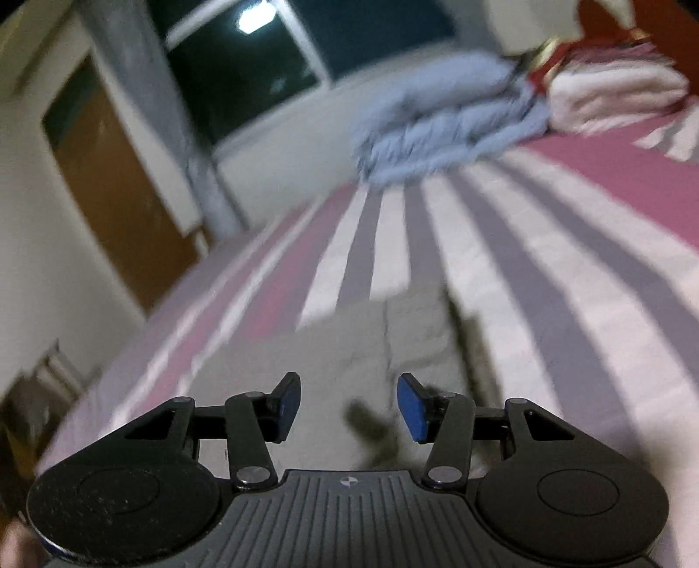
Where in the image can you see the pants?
[350,350]

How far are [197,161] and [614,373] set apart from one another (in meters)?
1.95

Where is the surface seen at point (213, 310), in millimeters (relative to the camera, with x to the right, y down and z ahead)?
(-310, 12, 689)

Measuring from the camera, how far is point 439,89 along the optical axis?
650 millimetres

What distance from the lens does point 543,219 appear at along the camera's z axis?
0.36m

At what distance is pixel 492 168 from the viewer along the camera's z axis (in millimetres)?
601

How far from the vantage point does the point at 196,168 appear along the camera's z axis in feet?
5.18

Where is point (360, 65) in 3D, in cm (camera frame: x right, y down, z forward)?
(4.9, -127.5, 139.2)

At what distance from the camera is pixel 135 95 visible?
130.7 centimetres

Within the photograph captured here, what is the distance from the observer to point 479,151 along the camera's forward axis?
712 mm

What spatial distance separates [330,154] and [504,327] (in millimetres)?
1600

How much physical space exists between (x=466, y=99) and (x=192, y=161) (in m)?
1.52

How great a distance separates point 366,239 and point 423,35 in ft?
5.00

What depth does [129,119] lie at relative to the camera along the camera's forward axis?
147.1 centimetres

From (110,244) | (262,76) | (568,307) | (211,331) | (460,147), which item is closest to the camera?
(568,307)

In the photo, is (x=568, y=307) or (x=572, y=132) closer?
(x=568, y=307)

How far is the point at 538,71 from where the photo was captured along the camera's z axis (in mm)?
567

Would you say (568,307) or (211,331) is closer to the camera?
(568,307)
